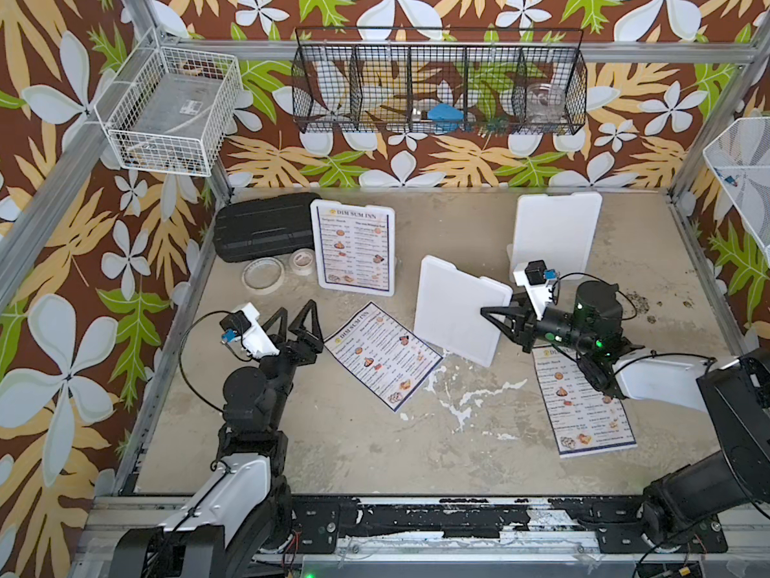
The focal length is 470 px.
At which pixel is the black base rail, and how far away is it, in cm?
(311, 525), 75.4 cm
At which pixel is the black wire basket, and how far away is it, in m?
(376, 79), 1.011 m
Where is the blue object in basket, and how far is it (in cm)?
(445, 117), 95.8 cm
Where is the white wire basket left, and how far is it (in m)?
(167, 109), 0.864 m
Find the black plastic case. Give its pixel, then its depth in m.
(246, 229), 1.068 m
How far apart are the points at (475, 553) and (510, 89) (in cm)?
85.7
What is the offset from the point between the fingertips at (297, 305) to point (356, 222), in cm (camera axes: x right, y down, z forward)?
8.6, -14.6, 10.8
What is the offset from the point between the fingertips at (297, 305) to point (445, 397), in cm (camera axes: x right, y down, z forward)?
25.9, 18.3, 7.2
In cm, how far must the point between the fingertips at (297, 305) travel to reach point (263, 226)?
33.0
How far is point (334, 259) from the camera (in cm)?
99.0
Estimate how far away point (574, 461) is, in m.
0.82
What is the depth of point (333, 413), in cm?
88.0
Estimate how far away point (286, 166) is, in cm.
121.5
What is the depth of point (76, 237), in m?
0.74
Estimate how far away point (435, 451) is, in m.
0.84
